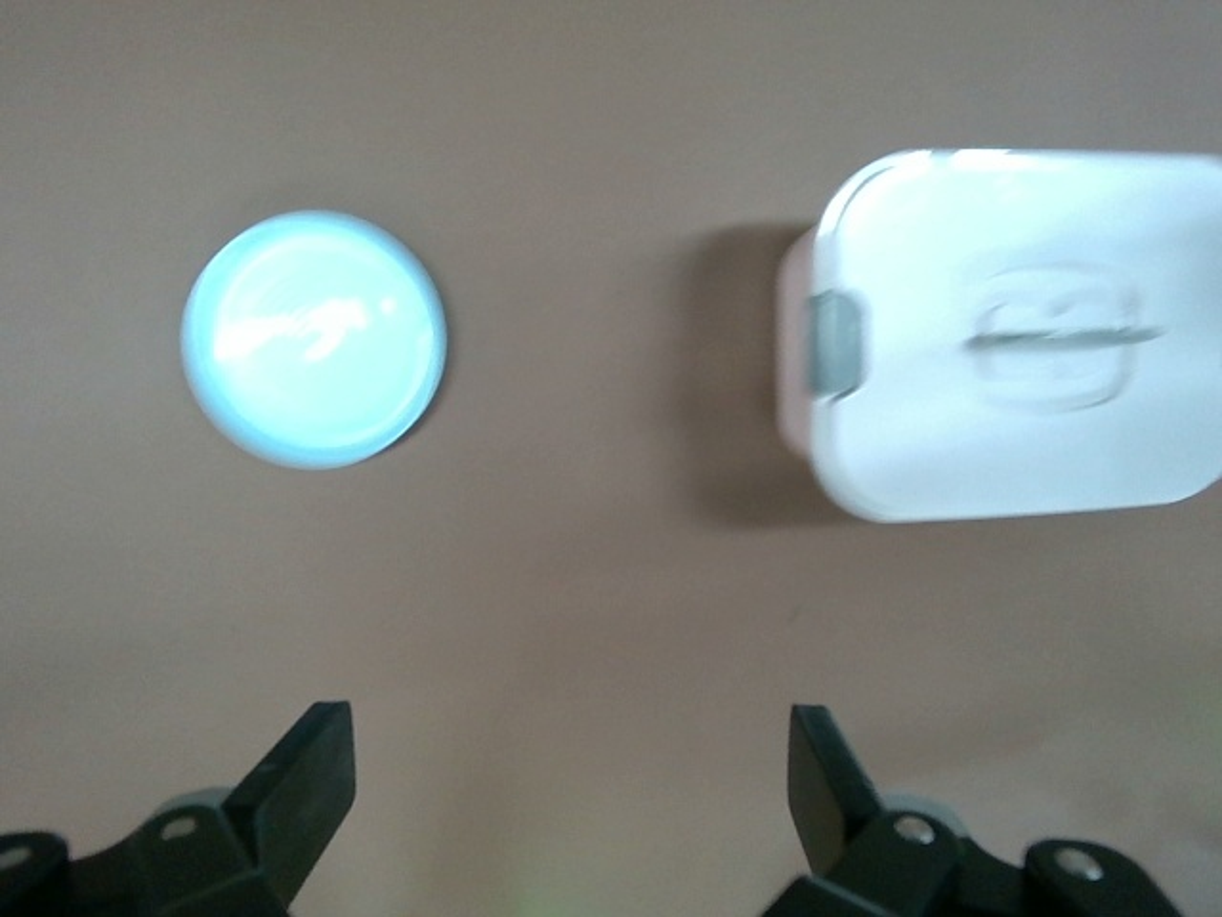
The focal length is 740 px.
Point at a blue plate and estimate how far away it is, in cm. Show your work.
Pixel: (312, 323)
Edges: (222, 248), (405, 431)
Size in pixels = sqrt((405 - 222)^2 + (431 - 248)^2) = 259 px
True size: about 18.6 cm
Depth = focal length * true size / size in pixels = 740 * 18.6 / 259 = 53.1 cm
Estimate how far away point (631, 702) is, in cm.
65.5
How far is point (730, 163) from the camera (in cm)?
59.5
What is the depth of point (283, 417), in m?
0.57
